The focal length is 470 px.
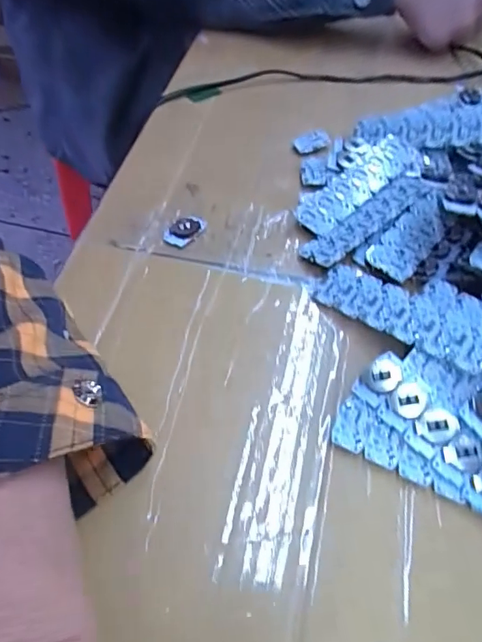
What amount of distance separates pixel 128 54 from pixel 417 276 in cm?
58.2

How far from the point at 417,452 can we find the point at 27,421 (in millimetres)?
185

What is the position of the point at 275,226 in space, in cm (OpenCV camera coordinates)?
(2.5, -6.6, 34.0)

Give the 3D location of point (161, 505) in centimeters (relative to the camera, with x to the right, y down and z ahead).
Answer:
(-3.9, 9.1, 22.4)

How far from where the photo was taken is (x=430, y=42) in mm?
462

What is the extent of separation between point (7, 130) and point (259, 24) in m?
1.504

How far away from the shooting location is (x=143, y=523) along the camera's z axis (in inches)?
8.62

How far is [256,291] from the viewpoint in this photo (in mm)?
305

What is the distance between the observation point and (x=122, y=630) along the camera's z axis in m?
0.195

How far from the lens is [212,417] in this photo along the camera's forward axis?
0.251 meters

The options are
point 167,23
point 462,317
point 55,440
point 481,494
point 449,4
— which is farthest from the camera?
point 167,23

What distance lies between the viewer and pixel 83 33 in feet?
2.296

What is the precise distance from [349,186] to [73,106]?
643mm

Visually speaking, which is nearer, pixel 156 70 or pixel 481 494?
pixel 481 494

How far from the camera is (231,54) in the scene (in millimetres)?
491

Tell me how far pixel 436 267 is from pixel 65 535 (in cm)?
25.8

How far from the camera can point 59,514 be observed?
0.175 meters

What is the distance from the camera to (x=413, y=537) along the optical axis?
8.64 inches

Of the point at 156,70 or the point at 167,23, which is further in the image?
the point at 156,70

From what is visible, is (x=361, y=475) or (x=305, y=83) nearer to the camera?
(x=361, y=475)

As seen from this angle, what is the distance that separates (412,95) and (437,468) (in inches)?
14.50

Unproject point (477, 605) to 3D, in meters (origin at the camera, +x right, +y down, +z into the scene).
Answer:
(0.105, 0.126, 0.202)

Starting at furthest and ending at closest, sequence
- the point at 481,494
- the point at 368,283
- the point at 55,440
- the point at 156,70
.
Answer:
1. the point at 156,70
2. the point at 368,283
3. the point at 481,494
4. the point at 55,440
